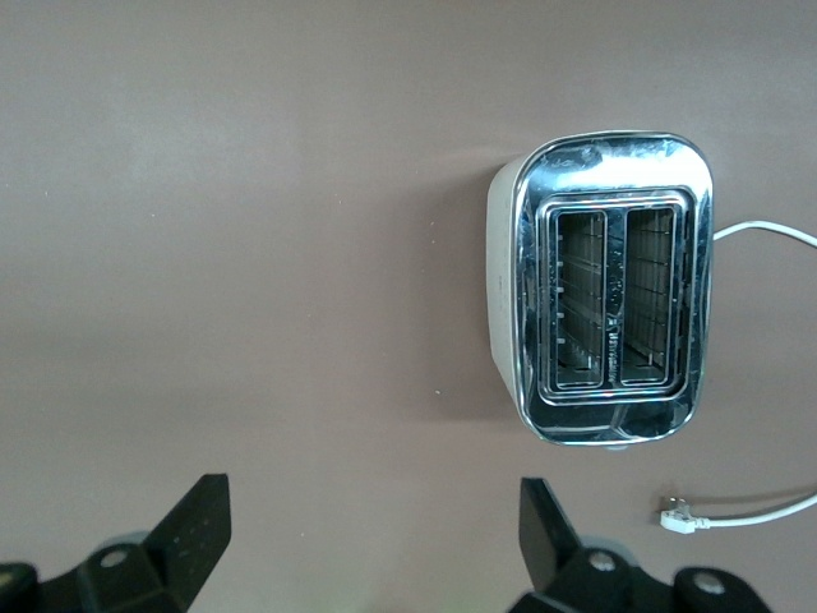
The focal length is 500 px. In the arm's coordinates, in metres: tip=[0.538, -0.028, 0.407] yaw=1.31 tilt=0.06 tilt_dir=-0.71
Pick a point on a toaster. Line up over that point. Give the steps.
Toaster: at (600, 308)
Going straight down, the gripper lands at: (408, 299)
Error right in the picture ≈ 0.154 m
Error up in the picture ≈ 0.018 m
Picture right, in the arm's axes = (cos(yaw), sin(yaw)) = (cos(1.31), sin(1.31)) = (0.258, 0.966)
Picture up, in the arm's axes = (-sin(yaw), cos(yaw)) = (-0.966, 0.258)
Move = error right × picture right + error up × picture up = 0.154 × (0.258, 0.966) + 0.018 × (-0.966, 0.258) = (0.022, 0.153) m
Goal = tip + move = (0.538, -0.028) + (0.022, 0.153) = (0.560, 0.125) m
Distance to move = √(0.022² + 0.153²) = 0.155 m
Lined up already (within 0.02 m)? 0.155 ≥ 0.02, so no
